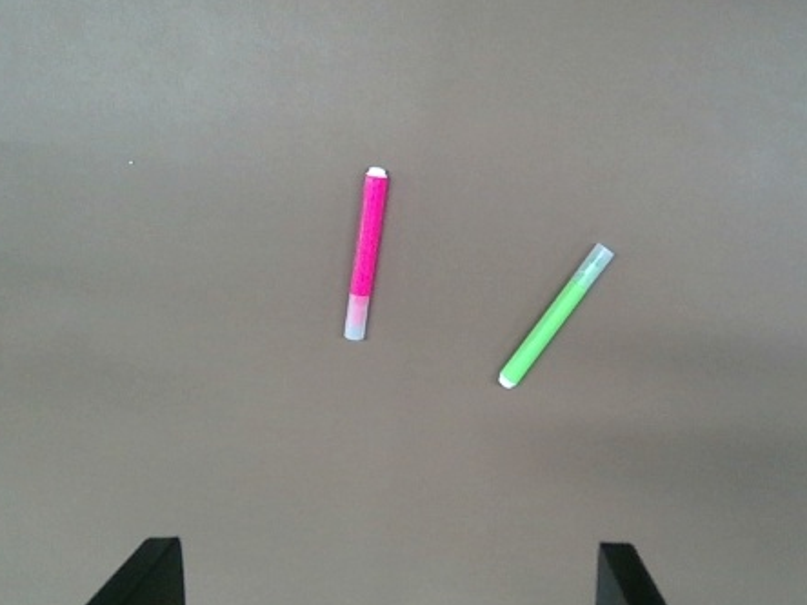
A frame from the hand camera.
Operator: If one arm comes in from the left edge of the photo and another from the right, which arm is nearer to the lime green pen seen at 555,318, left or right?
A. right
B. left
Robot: A. right
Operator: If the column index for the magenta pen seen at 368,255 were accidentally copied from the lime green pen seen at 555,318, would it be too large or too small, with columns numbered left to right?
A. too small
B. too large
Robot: B. too large
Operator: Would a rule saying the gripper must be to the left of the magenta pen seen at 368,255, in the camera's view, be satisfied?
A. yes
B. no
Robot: B. no
